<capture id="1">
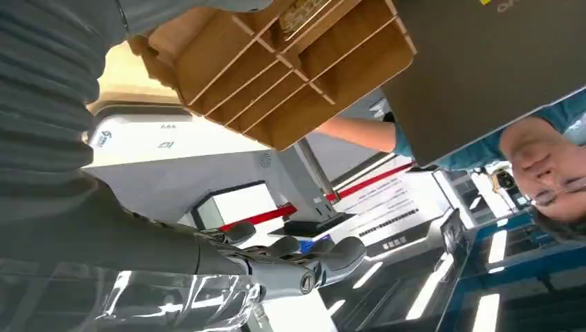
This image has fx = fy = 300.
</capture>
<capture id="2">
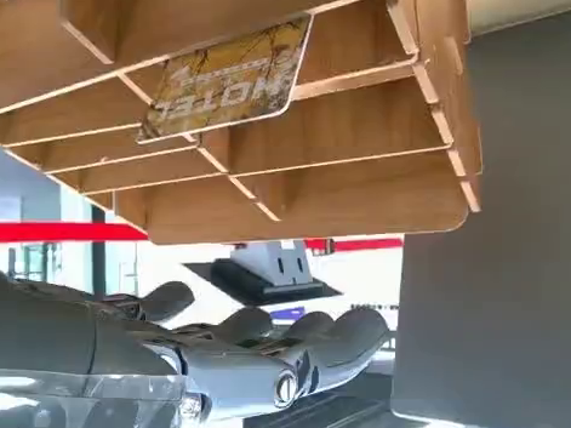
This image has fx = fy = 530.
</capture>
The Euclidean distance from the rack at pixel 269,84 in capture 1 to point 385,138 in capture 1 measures 0.6 meters.
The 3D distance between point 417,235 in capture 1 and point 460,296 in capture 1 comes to 2.9 meters.
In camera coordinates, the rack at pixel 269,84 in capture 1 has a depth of 0.3 meters.
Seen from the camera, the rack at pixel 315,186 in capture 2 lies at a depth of 0.3 meters.
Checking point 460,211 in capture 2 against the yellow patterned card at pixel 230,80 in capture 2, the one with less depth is the yellow patterned card at pixel 230,80 in capture 2.
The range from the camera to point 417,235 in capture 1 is 6.4 meters.
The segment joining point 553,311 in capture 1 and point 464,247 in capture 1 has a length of 1.8 meters.
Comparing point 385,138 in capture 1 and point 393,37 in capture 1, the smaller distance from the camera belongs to point 393,37 in capture 1.
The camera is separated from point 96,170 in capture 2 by 0.3 meters.
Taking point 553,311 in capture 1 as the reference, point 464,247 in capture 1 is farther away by 1.8 meters.
